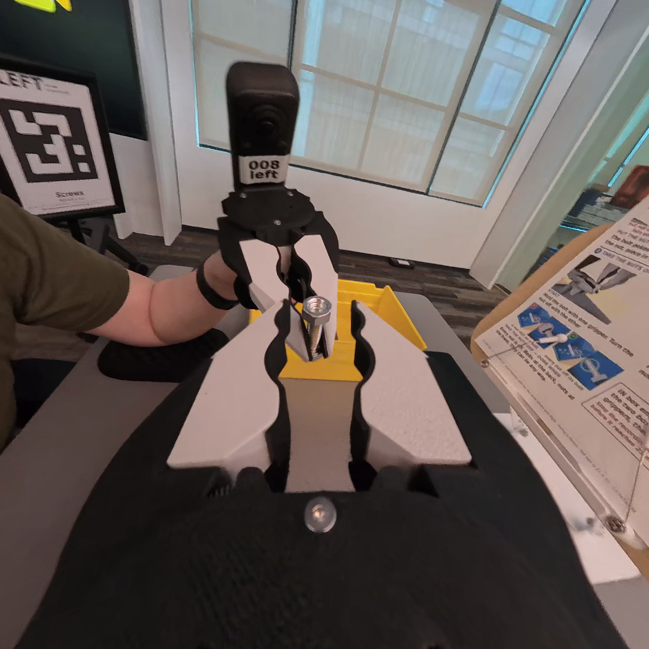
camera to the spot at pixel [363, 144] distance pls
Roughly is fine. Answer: Around 256 cm.
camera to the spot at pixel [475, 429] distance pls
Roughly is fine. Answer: Around 7 cm.
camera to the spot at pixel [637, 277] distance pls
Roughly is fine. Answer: Around 29 cm.
